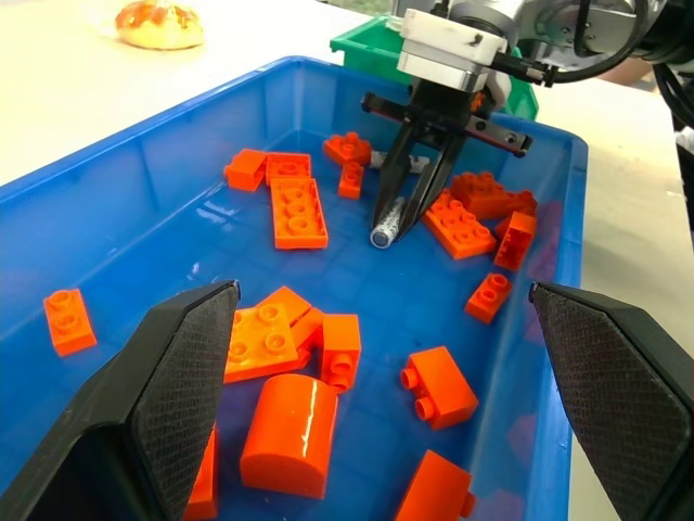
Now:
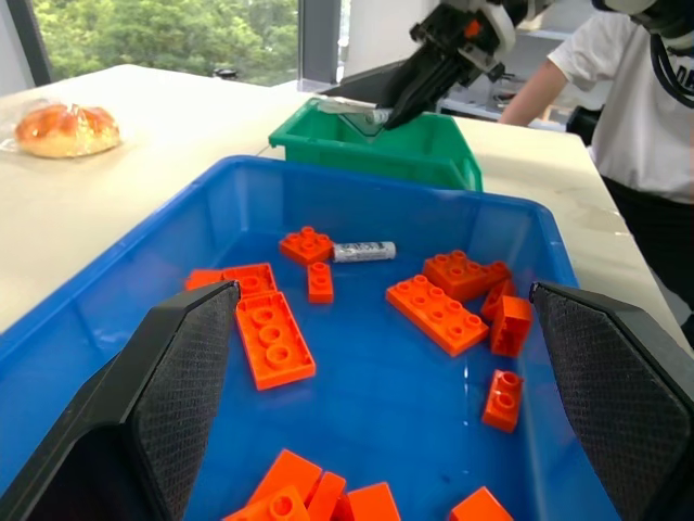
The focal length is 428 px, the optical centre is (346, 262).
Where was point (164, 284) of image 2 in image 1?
[215, 152]
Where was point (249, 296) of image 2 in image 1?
[286, 177]
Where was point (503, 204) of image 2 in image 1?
[541, 133]
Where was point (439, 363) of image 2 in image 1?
[441, 260]
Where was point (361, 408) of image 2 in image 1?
[360, 279]
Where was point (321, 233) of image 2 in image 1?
[363, 140]
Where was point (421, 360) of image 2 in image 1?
[424, 255]
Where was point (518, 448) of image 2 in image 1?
[490, 337]
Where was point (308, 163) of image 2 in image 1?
[363, 70]
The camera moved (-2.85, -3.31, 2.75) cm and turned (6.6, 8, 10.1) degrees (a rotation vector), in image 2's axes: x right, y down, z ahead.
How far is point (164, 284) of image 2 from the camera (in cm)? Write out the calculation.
Same point in image 1: (215, 152)
Lens distortion: small
Corrected for the turn = (215, 152) rotated by (-6.6, -8, -10.1) degrees = (136, 229)
Disparity in y = 229 - 284 = -55 px
Pixels from centre = 229 - 262 = -33 px
Depth = (focal length · move down - pixels from centre · move ahead) / disparity = (428 · (-3.31) - (-33) · 2.75) / (-55) = (-1416.68 - (-90.75)) / (-55) = -1325.93 / (-55) = 24.1 cm
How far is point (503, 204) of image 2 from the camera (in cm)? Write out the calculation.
Same point in image 1: (541, 133)
Lens distortion: small
Corrected for the turn = (541, 133) rotated by (-6.6, -8, -10.1) degrees = (449, 165)
Disparity in x = 449 - 503 = -54 px
Pixels from centre = 449 - 346 = 103 px
Depth = (focal length · move right - pixels from centre · move ahead) / disparity = (428 · (-2.85) - 103 · 2.75) / (-54) = (-1219.8 - 283.25) / (-54) = -1503.05 / (-54) = 27.8 cm
